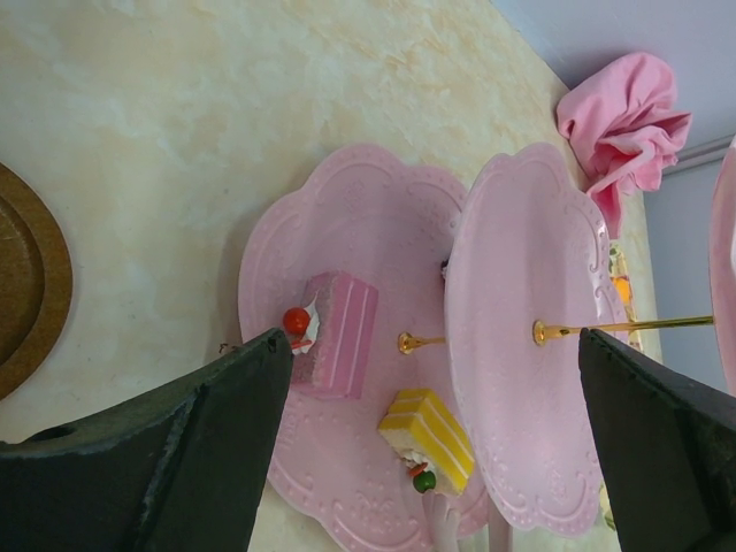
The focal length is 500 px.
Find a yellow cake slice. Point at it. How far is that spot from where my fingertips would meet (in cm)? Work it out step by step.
Where the fingertips would meet: at (433, 340), depth ~ 14.9 cm
Yellow cake slice: at (420, 430), depth ~ 29.6 cm
Forward = object depth - fingertip depth = 29.6 - 14.9 = 14.7 cm
Right of the fingertips ~ -0.8 cm
Down from the fingertips ~ 7.3 cm
Total distance = sqrt(forward**2 + right**2 + down**2) = sqrt(14.7**2 + (-0.8)**2 + 7.3**2) = 16.4 cm
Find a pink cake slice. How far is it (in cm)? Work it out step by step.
Position in the image: (329, 367)
Edge pixels: (326, 398), (344, 273)
Size in the image = sqrt((344 - 326)**2 + (398 - 273)**2) = 126 px
True size ~ 6.7 cm
Distance = focal length * true size / size in the image = 500 * 6.7 / 126 = 26.6 cm
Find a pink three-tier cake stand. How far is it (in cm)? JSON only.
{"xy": [383, 217], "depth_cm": 34.0}
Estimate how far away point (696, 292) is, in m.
0.820
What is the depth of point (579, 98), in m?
0.608
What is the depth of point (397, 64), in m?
0.394
